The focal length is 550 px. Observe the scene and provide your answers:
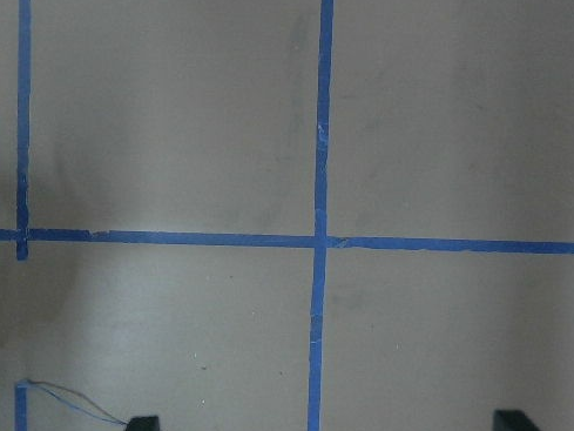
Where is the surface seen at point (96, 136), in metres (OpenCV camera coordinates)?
(-0.155, -0.064, 0.447)

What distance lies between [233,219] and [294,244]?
2.17 inches

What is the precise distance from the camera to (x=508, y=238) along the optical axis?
1.513ft

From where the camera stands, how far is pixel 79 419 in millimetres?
458

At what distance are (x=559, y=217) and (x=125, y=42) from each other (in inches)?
15.25

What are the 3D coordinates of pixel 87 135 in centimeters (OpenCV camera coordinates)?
(-16.3, -6.5, 44.6)

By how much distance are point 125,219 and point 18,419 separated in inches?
7.66

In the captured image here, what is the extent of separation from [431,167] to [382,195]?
4.7 centimetres

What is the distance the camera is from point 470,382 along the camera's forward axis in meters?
0.466

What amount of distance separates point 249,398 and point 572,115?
0.360 m

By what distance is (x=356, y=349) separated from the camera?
18.19 inches

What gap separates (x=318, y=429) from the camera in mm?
464

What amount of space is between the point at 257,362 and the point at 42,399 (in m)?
0.184

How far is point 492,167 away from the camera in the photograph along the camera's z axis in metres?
0.458

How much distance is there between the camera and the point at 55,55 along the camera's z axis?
0.442 metres

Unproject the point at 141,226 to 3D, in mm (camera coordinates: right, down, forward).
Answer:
(-121, 9, 451)

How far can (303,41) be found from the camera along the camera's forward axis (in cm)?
44.8

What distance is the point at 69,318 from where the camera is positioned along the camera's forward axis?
45.3 centimetres
